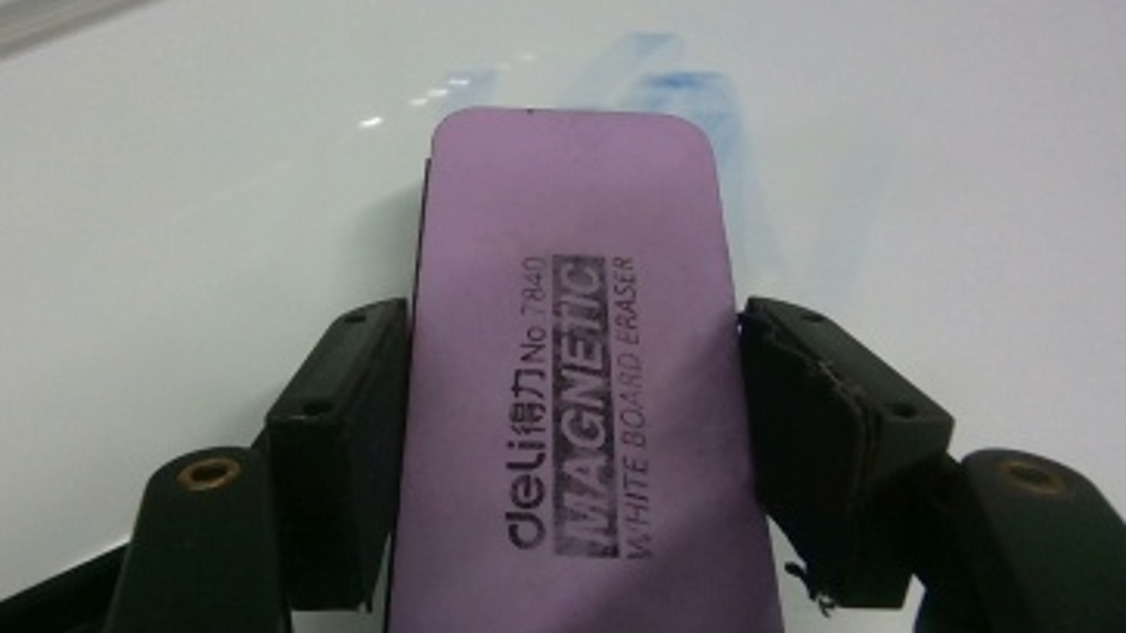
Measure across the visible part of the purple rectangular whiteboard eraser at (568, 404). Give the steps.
Physical span ≈ 4.3 cm
Edges: (411, 404), (742, 404)
Span in pixels = 742 − 411 = 331 px
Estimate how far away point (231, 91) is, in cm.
16.0
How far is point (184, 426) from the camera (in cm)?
12.4
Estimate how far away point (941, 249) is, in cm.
14.8
